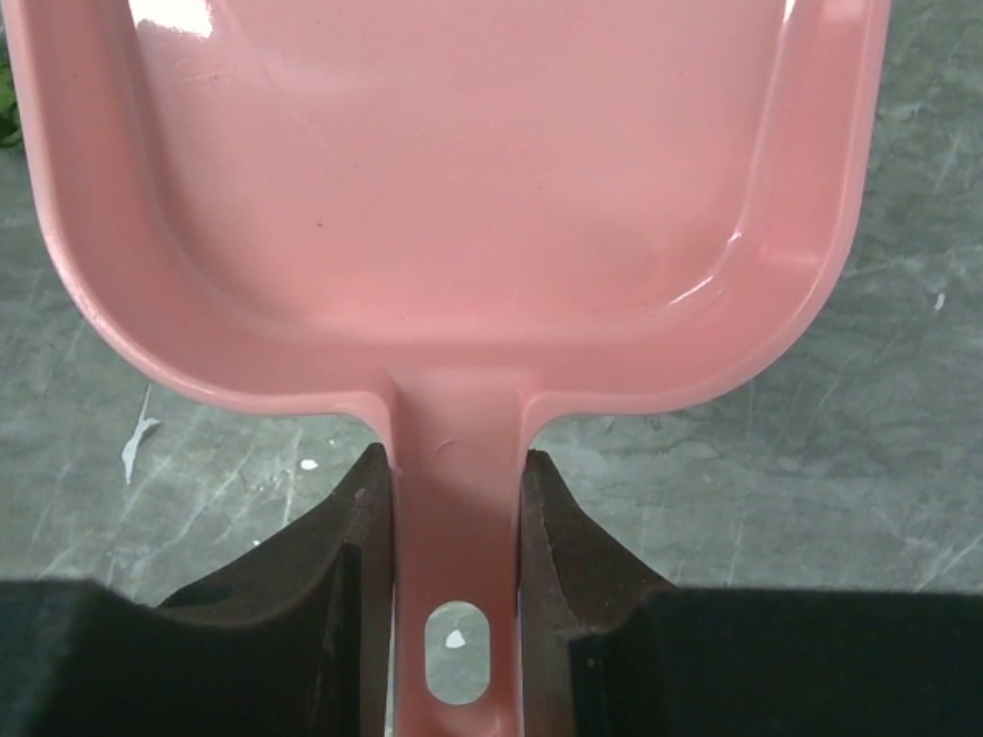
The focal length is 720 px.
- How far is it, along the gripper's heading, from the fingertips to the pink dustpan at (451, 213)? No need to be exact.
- ~4 centimeters
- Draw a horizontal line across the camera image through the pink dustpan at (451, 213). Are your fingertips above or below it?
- below
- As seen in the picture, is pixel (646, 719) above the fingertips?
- no
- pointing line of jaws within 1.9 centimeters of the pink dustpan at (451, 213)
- no
